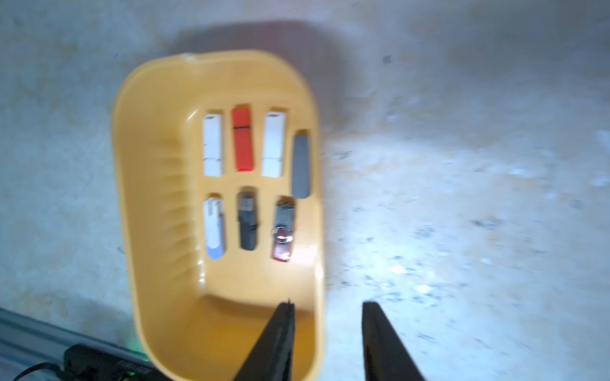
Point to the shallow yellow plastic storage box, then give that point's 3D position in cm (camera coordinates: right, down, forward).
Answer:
(126, 163), at (-13.2, -1.9, 18.5)

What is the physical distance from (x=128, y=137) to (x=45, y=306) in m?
0.310

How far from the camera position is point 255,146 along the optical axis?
0.230m

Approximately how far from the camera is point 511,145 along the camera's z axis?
0.602 feet

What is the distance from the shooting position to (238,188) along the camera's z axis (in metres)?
0.242

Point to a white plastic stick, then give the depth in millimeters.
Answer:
[273, 143], 220 millimeters

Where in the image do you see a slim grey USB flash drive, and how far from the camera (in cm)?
[300,165], 21.7 cm

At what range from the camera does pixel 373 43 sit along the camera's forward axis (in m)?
0.195

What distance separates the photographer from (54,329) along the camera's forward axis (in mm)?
339

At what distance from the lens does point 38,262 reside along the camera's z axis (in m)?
0.326

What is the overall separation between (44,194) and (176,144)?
213 millimetres

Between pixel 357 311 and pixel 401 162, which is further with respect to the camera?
pixel 357 311

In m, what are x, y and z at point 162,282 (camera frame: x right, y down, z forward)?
(-0.126, 0.076, 0.224)

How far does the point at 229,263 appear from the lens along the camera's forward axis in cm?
25.8

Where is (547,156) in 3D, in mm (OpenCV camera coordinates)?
(191, -25, 179)

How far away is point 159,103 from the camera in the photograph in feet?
0.661

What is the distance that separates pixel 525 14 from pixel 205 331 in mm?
372

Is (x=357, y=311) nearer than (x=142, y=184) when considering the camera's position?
No

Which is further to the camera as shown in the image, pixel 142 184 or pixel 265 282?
pixel 265 282

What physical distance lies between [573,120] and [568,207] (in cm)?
6.4
